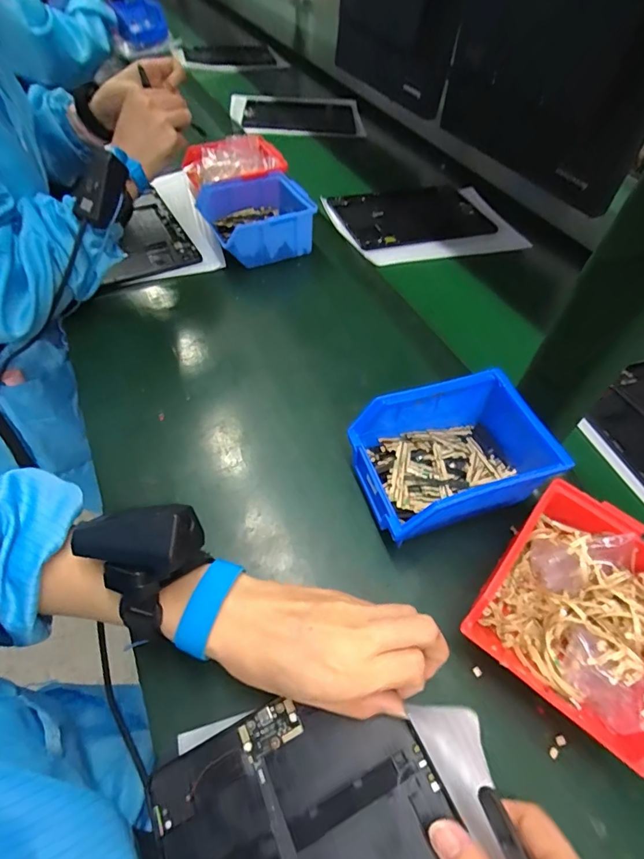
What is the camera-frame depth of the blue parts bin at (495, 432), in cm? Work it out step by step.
Edge pixels: (360, 488), (542, 424)
True span parallel to the image plane ≈ 16.2 cm
Span in the image = √((542 - 360)² + (488 - 424)²) = 193 px
Focal length ≈ 440 px
Distance = focal length · true span / span in the image = 440 · 16.2 / 193 = 36.9 cm
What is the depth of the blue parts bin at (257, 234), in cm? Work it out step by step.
Edge pixels: (197, 208), (317, 209)
True span parallel to the image plane ≈ 16.7 cm
Span in the image = √((317 - 197)² + (209 - 208)²) = 120 px
Distance = focal length · true span / span in the image = 440 · 16.7 / 120 = 61.2 cm
